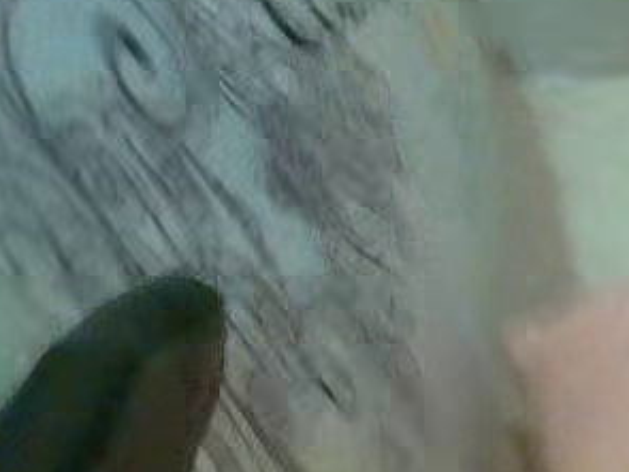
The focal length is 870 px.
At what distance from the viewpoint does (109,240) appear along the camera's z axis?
13.8cm

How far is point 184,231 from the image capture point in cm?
16.2

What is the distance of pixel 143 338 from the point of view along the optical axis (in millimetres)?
85

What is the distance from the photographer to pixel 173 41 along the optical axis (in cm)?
19.3

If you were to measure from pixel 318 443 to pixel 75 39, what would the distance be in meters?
0.090

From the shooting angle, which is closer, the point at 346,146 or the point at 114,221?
the point at 114,221

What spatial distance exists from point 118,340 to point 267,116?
0.152 meters

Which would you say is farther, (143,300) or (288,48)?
(288,48)

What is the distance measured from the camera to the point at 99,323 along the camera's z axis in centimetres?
9.0

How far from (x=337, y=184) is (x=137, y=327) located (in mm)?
188

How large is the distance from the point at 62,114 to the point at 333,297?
100mm

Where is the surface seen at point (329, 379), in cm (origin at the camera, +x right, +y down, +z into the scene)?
(0.4, 3.3, 19.8)

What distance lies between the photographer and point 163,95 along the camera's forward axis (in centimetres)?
17.7

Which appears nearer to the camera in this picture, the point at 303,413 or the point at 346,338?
the point at 303,413

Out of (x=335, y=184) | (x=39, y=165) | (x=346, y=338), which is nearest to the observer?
(x=39, y=165)

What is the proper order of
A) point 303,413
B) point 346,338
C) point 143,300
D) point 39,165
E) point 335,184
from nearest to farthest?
point 143,300 → point 39,165 → point 303,413 → point 346,338 → point 335,184

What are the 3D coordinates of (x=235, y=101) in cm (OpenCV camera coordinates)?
(-1.9, -3.2, 21.3)

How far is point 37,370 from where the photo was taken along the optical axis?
0.084m

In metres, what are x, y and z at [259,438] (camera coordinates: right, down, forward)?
(-0.010, 0.036, 0.155)

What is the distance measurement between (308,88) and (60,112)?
5.90 inches

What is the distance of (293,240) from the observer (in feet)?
0.692

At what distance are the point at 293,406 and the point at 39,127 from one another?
73mm

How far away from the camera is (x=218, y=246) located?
0.563 feet
